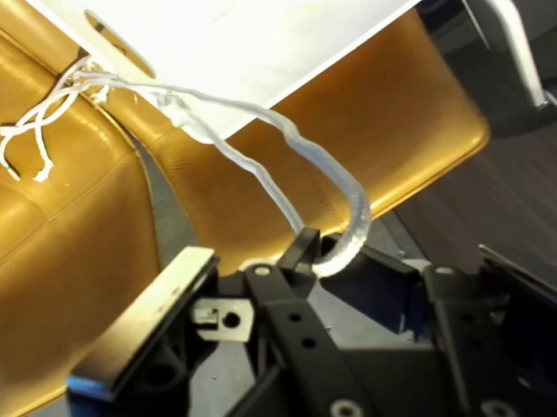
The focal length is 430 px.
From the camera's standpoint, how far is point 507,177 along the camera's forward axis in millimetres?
1163

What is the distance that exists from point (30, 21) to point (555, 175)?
1162mm

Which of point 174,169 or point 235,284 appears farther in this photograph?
point 174,169

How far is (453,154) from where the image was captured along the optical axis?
0.462 m

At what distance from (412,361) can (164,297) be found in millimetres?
61

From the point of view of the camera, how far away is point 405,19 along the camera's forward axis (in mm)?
539

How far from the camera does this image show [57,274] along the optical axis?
2.123ft

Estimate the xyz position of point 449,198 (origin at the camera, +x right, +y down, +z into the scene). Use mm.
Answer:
(471, -27, 1219)

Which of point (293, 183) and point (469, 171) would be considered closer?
point (293, 183)

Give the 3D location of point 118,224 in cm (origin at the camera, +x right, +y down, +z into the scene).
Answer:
(-23.5, 2.3, 60.9)

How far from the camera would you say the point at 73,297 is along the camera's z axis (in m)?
0.614

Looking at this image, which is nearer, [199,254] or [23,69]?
[199,254]

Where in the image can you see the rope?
[328,165]

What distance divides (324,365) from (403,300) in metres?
0.062

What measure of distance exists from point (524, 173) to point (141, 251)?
101.0 centimetres

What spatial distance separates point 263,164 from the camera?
0.575 m

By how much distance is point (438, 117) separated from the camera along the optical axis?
480mm

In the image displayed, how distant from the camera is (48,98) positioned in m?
0.541
